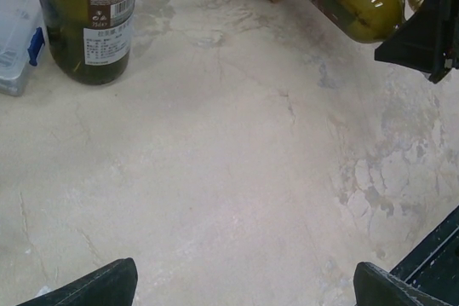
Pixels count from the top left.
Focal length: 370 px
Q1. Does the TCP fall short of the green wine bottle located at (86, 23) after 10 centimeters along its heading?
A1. yes

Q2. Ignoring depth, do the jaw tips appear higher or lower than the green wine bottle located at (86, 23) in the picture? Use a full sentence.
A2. The jaw tips are lower in the picture.

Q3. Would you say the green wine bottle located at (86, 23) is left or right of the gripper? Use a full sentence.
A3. Aligning the TCP with the green wine bottle located at (86, 23) requires a shift to the left.

